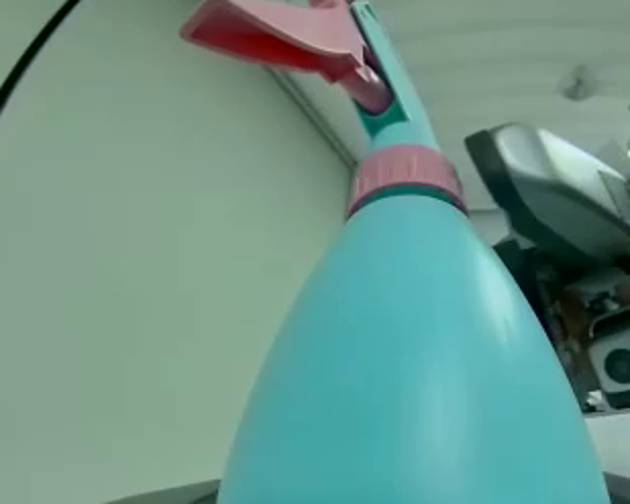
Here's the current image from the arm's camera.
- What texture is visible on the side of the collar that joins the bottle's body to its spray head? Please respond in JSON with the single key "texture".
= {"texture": "ridged"}
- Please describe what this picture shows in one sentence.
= The picture shows a close, low-angle view of a teal spray bottle with a pink trigger and collar, standing before a pale wall with a grey device and assorted clutter in the background on the right.
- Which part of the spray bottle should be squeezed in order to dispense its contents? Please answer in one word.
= Trigger
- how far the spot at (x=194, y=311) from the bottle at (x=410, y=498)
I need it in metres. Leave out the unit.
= 1.234
